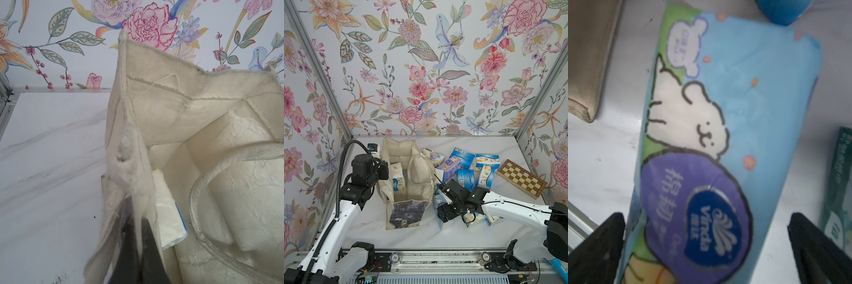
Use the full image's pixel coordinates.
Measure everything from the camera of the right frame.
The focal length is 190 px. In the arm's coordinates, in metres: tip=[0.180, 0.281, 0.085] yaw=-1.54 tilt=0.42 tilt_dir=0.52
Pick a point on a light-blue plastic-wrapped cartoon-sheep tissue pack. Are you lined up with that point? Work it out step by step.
Light-blue plastic-wrapped cartoon-sheep tissue pack: at (734, 87)
Where the gripper would land: (707, 226)
Gap right in the image: about 0.013 m
Gap up in the image: about 0.063 m
Image right, in the arm's axes = (cos(yaw), sin(yaw)) = (cos(-1.54), sin(-1.54)) = (0.031, -1.000)
Image up, in the arm's axes = (-sin(yaw), cos(yaw)) = (1.000, 0.031)
Move = gap right * image right + gap up * image up = 0.013 * (0.031, -1.000) + 0.063 * (1.000, 0.031) = (0.063, -0.011) m
New position = tip + move = (0.180, 0.281) + (0.063, -0.011) = (0.243, 0.270) m
Length of the move = sqrt(0.063^2 + (-0.011)^2) = 0.064 m
Lined up (within 0.02 m)? 0.064 >= 0.02, so no
